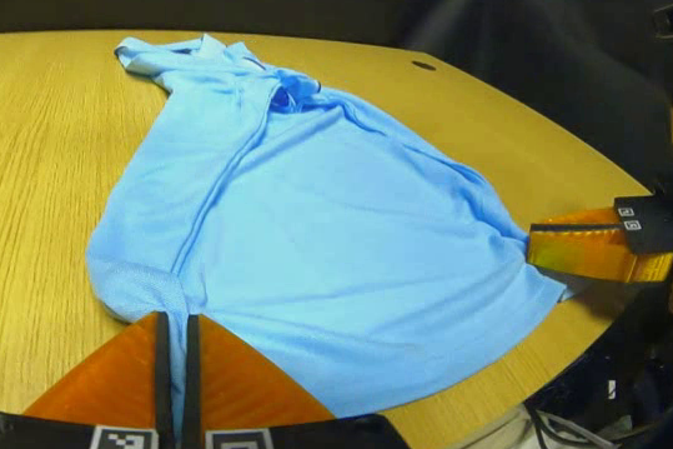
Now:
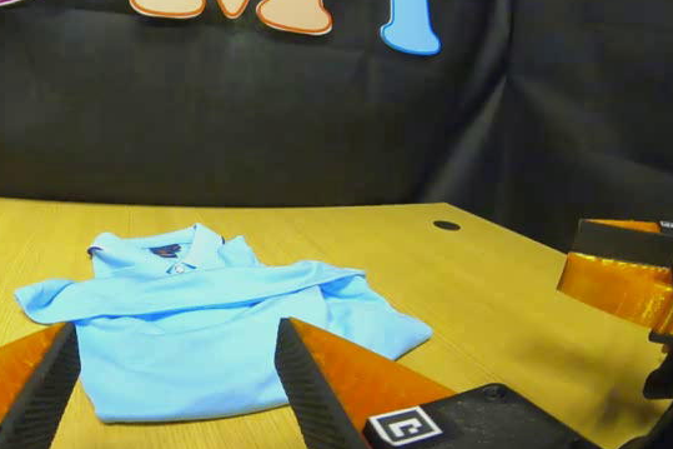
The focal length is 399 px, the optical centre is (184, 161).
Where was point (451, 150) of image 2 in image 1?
[433, 9]
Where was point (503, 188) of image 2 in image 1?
[483, 51]
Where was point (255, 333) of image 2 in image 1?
[252, 92]
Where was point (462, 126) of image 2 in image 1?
out of view
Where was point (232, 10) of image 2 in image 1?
out of view
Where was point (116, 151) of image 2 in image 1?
out of view
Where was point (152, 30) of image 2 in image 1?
out of view
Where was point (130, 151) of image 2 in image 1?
out of view
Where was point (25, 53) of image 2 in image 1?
out of view
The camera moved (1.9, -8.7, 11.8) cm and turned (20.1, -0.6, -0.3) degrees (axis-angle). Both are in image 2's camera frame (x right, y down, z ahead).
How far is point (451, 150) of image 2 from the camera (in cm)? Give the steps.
Match in image 1: (433, 9)
Lens distortion: too large to triangulate
Estimated depth: about 68.5 cm
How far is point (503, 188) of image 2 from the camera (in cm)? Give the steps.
Match in image 1: (483, 51)
Lens distortion: too large to triangulate
Estimated depth: about 62.0 cm
